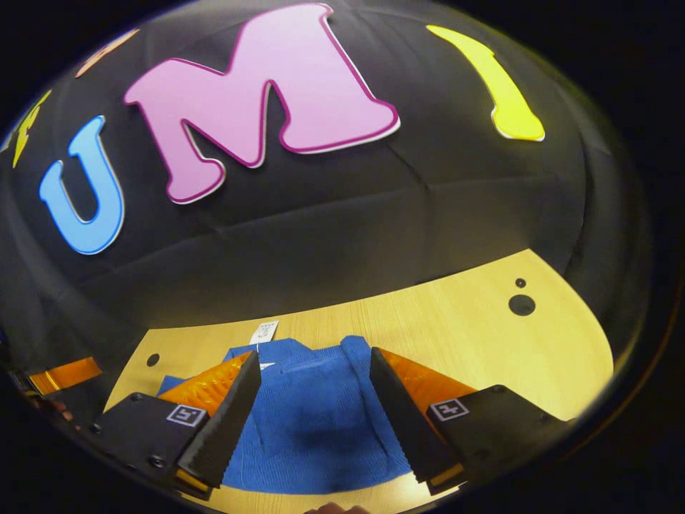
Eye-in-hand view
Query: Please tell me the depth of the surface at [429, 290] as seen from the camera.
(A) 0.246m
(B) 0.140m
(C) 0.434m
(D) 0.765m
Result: (C)
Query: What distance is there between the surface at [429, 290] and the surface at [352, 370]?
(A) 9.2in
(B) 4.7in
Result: (A)
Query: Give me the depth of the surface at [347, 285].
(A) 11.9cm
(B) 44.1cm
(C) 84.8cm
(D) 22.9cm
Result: (B)
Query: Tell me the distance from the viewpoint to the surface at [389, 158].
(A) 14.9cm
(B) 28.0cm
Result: (B)
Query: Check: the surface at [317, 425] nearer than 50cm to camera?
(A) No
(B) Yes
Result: (B)
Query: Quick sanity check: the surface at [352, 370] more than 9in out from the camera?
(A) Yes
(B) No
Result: (A)
